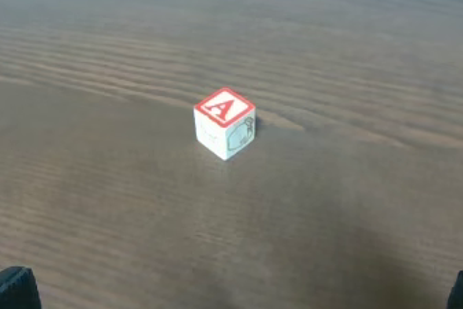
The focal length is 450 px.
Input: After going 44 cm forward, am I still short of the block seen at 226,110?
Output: No
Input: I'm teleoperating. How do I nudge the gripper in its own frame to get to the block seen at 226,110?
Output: 0.9 cm left / 4.1 cm down / 19.5 cm forward
